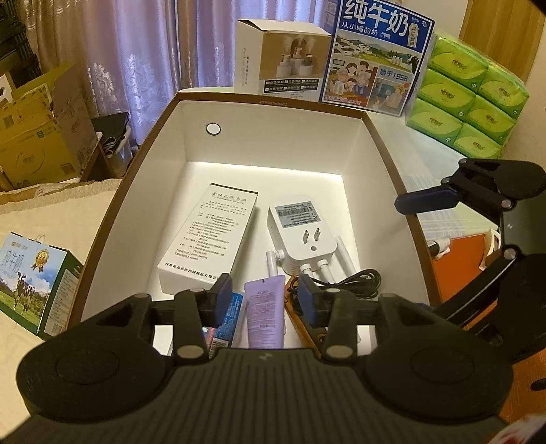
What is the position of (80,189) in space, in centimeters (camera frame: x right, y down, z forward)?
(-62.1, -9.2, 68.4)

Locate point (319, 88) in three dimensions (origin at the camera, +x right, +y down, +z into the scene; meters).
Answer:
(0.103, -0.245, 0.436)

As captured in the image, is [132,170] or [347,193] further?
[347,193]

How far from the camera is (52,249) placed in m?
0.412

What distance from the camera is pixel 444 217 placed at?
13.84 inches

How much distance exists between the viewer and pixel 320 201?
34.7cm

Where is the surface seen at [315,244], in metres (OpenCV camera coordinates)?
(0.052, 0.029, 0.260)

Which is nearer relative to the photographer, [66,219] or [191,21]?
[66,219]

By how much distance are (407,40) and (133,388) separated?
2.099 feet

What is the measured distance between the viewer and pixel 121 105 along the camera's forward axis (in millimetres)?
1284

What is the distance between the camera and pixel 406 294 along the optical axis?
0.603 ft

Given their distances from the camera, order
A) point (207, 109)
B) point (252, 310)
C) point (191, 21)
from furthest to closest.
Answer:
1. point (191, 21)
2. point (207, 109)
3. point (252, 310)

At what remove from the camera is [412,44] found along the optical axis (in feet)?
1.286

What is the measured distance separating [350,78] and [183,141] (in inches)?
15.51

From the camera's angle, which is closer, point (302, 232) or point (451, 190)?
point (451, 190)

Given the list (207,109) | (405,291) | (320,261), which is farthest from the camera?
(207,109)

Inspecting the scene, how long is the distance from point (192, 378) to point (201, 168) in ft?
1.121

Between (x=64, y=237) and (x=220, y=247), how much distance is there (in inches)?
25.81

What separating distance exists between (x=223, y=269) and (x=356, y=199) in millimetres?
204

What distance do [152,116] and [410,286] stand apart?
5.301ft

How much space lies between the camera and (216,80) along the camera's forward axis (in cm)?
126.0

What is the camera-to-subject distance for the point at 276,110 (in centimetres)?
30.2

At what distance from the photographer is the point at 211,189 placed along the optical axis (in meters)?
0.288
